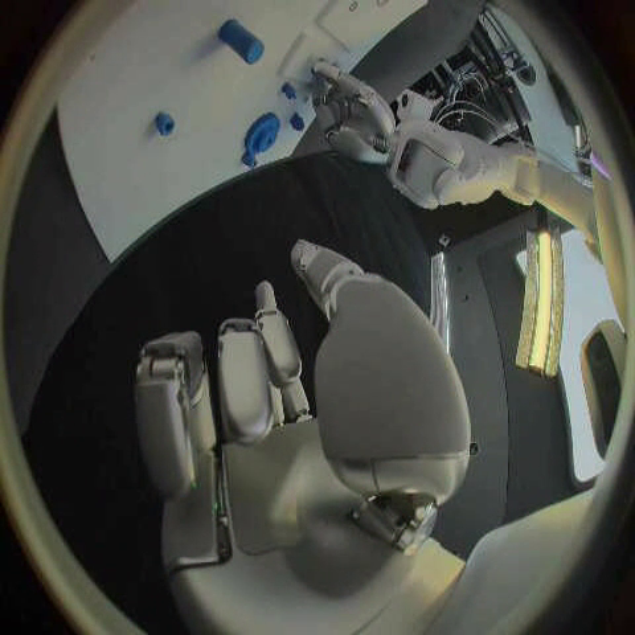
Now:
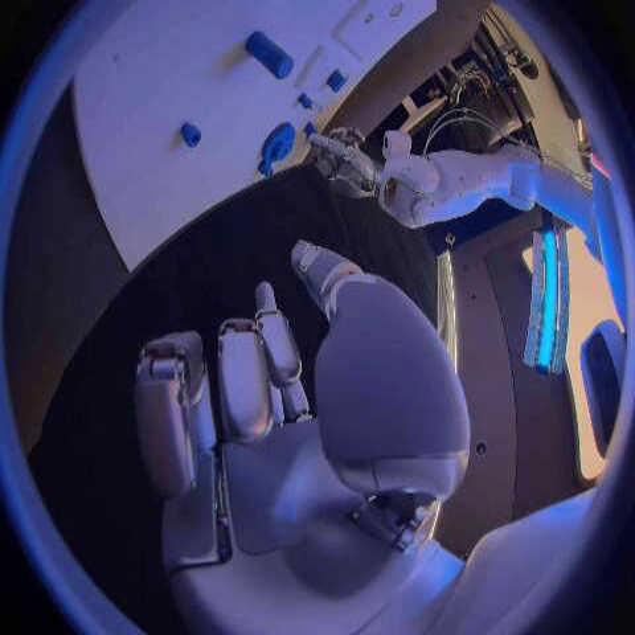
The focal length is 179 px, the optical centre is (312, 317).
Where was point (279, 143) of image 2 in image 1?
[263, 134]
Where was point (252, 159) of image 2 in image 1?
[234, 150]
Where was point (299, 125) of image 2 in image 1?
[284, 115]
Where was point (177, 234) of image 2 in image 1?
[159, 225]
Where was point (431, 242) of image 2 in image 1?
[425, 243]
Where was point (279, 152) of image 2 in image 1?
[264, 143]
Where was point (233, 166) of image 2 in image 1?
[215, 156]
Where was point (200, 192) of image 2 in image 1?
[181, 182]
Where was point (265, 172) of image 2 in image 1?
[248, 164]
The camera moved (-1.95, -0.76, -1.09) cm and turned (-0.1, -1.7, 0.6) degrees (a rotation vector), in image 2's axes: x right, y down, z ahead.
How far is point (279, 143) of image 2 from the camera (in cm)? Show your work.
Same point in image 1: (263, 134)
Lens distortion: too large to triangulate
Depth by eye ≈ 21.3 cm
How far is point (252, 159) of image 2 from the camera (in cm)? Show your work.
Same point in image 1: (234, 150)
Lens distortion: too large to triangulate
Depth by eye ≈ 21.6 cm
